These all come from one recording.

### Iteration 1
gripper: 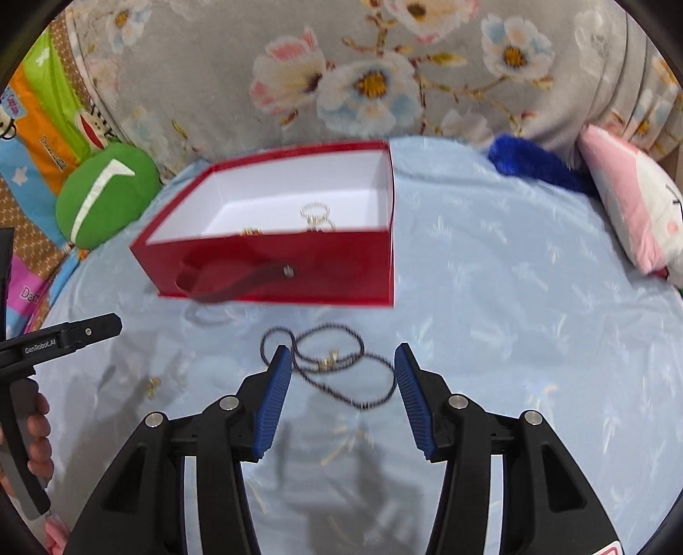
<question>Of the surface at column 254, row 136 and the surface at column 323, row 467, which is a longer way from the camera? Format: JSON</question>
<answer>{"result": "surface at column 254, row 136"}</answer>
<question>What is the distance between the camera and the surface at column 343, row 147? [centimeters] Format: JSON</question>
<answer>{"result_cm": 37.5}</answer>

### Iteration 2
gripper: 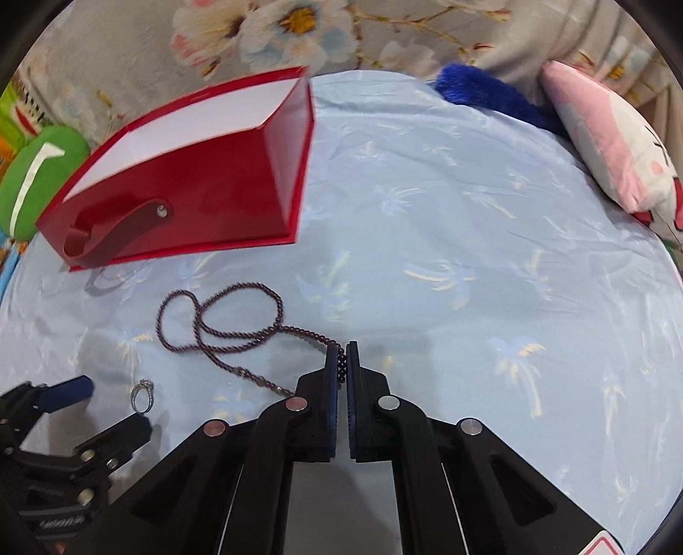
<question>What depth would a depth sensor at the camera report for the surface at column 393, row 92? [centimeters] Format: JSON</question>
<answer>{"result_cm": 33.0}</answer>
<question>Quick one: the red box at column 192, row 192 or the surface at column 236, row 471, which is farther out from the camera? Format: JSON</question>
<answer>{"result": "red box at column 192, row 192"}</answer>
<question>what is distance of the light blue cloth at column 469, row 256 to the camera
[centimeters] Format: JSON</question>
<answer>{"result_cm": 17.9}</answer>
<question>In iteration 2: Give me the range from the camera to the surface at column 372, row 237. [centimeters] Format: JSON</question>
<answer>{"result_cm": 19.3}</answer>
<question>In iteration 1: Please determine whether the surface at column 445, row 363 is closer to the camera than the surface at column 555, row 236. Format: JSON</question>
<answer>{"result": true}</answer>
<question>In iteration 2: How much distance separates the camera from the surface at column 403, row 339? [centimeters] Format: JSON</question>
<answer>{"result_cm": 14.7}</answer>
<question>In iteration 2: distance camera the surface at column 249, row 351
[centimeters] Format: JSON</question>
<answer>{"result_cm": 14.6}</answer>
